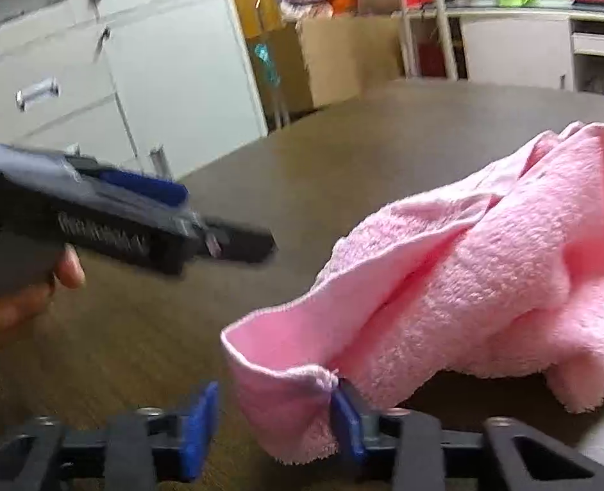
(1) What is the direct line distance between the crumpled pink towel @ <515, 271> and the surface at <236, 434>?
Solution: Around 14.7 cm, point to point.
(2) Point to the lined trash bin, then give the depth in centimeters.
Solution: I can't see the lined trash bin here.
